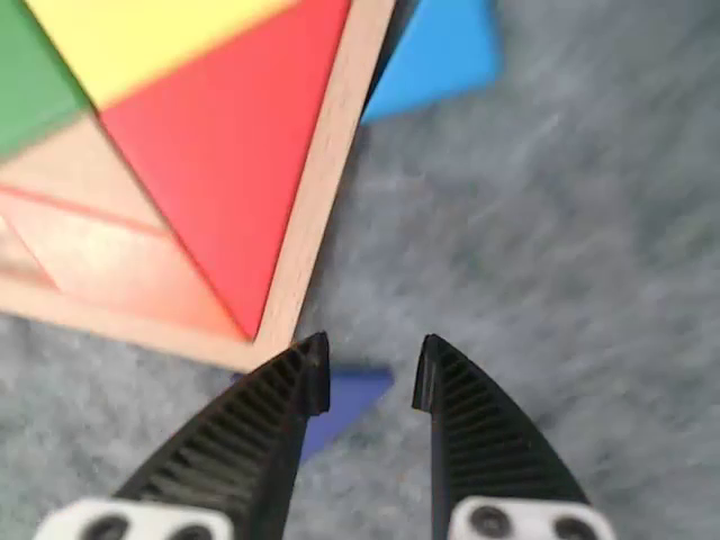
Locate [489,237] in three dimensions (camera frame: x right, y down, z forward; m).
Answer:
(0.038, -0.007, 0.143)

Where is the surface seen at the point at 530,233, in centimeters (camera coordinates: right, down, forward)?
(4.9, -0.9, 14.3)

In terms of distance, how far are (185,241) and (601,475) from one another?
15.2cm

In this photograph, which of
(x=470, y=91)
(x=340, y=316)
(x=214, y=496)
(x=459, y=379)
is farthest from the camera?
(x=340, y=316)

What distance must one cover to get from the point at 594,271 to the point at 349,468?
0.099 meters

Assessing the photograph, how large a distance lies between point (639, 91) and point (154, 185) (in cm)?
12.5

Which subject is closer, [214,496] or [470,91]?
[214,496]

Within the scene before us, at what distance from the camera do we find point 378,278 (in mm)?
147

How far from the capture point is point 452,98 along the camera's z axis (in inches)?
5.14

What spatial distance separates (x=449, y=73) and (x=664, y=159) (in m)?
0.064

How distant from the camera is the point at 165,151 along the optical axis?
12.6cm

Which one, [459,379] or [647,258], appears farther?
[647,258]

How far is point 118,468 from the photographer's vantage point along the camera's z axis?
169 millimetres

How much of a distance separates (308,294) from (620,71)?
100mm

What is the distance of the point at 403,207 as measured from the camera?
14.0 centimetres

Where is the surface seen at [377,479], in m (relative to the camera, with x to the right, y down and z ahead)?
(0.008, 0.072, 0.172)

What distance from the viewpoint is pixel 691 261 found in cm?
14.5

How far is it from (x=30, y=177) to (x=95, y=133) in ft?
0.068

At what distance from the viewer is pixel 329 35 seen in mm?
118

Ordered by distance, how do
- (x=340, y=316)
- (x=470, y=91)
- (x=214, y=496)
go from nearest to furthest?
(x=214, y=496), (x=470, y=91), (x=340, y=316)

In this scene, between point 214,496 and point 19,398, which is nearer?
point 214,496

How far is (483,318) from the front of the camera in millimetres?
152

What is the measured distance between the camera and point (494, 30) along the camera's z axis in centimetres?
12.5
